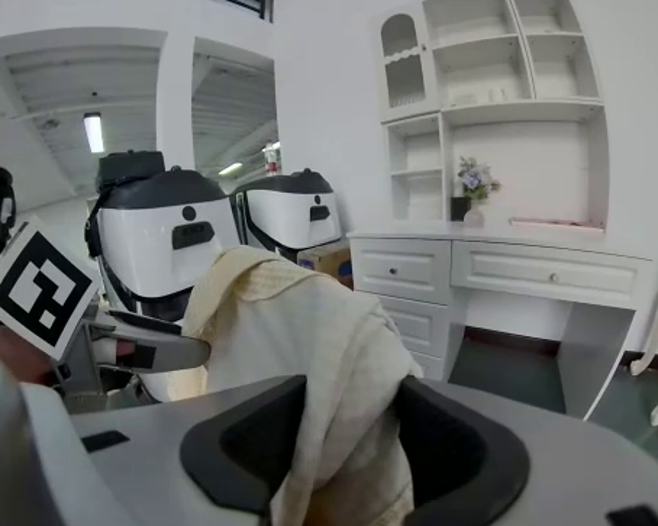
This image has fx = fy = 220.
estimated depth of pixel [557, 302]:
76.9 cm
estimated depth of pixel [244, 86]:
222.5 cm
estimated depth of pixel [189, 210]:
71.2 cm
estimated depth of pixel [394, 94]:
92.1 cm
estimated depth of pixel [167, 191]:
65.1 cm
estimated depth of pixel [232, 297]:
17.5 cm
